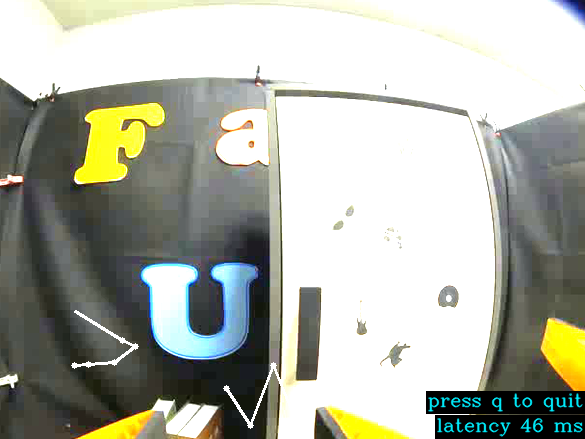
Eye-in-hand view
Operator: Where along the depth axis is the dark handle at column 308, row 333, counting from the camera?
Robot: 38.7 cm
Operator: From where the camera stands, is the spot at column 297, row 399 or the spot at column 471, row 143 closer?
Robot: the spot at column 297, row 399
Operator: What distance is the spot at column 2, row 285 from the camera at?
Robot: 55.2 cm
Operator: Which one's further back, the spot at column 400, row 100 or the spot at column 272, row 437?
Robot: the spot at column 400, row 100
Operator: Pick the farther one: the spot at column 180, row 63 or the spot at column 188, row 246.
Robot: the spot at column 180, row 63
